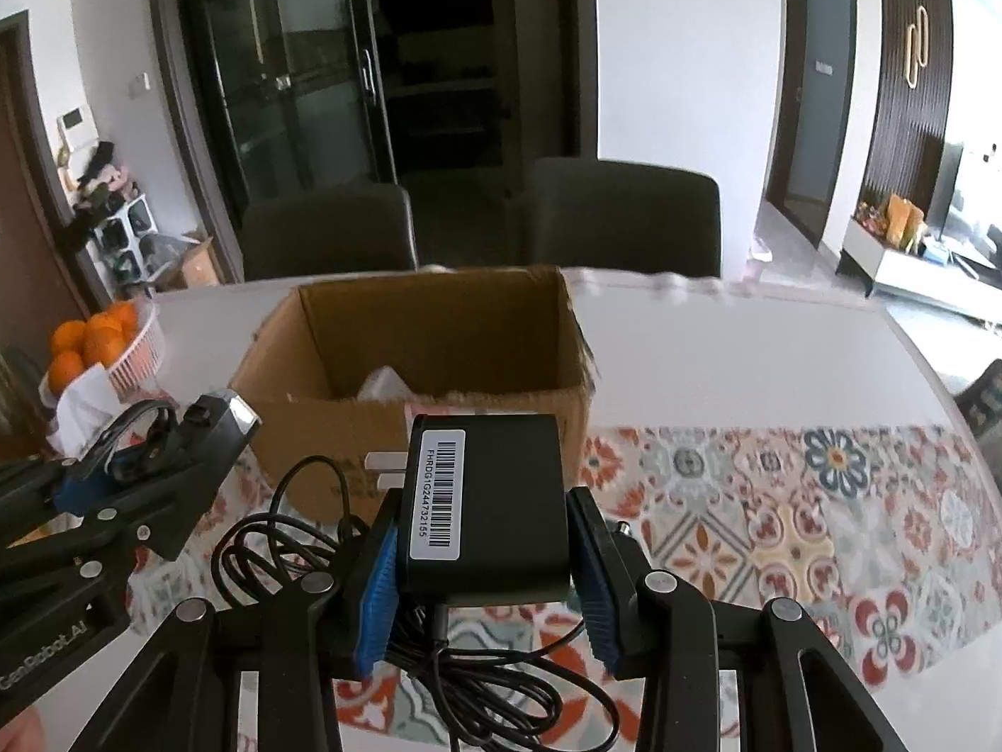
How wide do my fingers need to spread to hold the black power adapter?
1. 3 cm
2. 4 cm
2
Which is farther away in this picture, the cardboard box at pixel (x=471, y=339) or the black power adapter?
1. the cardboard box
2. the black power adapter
1
